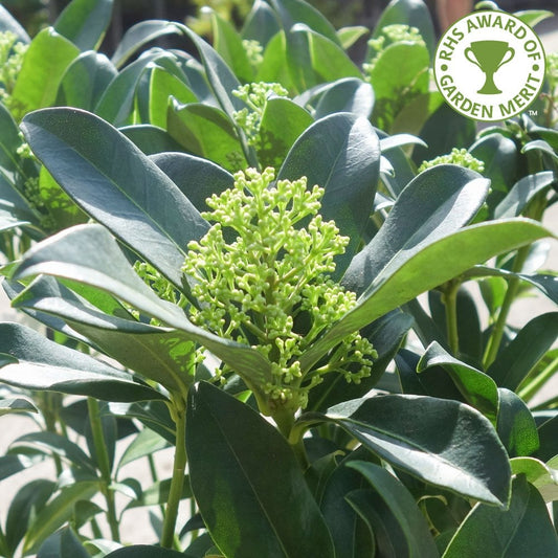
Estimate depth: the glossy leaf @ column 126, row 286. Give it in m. I'd say 0.377 meters.
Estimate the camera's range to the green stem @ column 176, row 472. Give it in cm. I'd say 48.7 centimeters.
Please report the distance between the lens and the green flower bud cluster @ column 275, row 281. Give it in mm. The camera is 434 millimeters from the green flower bud cluster @ column 275, row 281.
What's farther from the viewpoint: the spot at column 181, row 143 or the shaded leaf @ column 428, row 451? The spot at column 181, row 143, I'd say.
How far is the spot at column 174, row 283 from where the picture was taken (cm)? It's 43.9 centimeters away.
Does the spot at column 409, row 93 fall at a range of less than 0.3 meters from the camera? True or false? False
